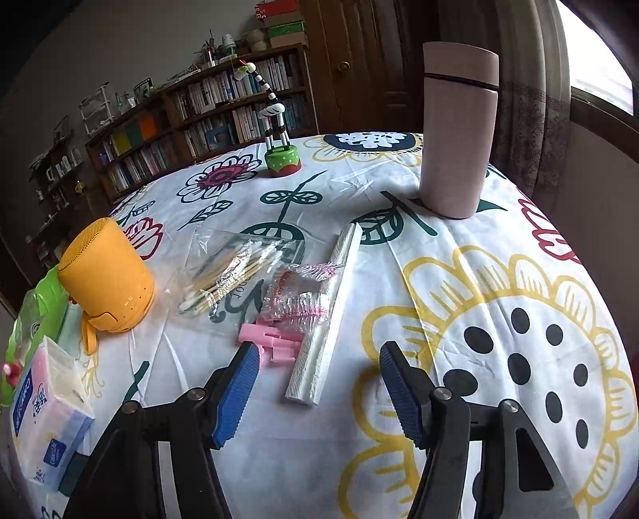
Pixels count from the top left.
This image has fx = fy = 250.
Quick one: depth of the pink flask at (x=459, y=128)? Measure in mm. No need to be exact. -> approximately 140 millimeters
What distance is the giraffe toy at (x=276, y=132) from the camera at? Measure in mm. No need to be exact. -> approximately 283 millimeters
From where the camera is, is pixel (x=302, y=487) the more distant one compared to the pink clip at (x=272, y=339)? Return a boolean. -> false
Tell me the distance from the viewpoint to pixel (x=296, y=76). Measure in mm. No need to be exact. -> approximately 957 millimeters
